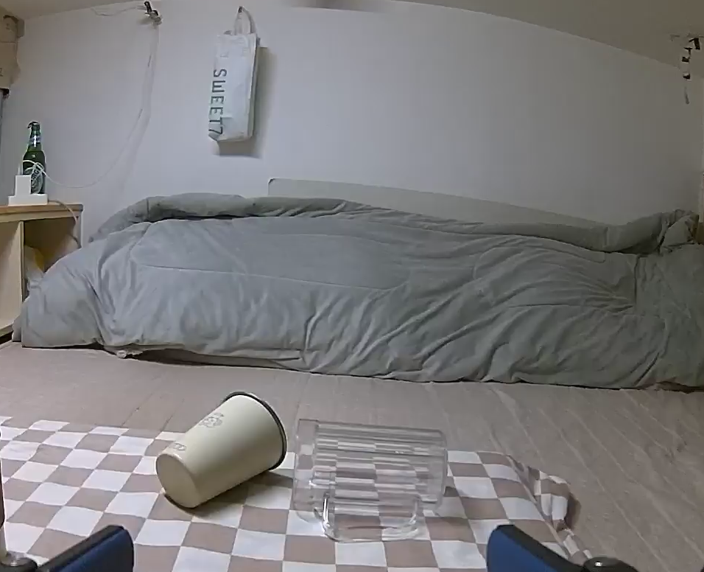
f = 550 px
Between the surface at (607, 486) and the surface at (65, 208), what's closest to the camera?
the surface at (607, 486)

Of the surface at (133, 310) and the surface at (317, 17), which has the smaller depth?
the surface at (133, 310)

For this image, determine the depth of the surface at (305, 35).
about 1.48 m

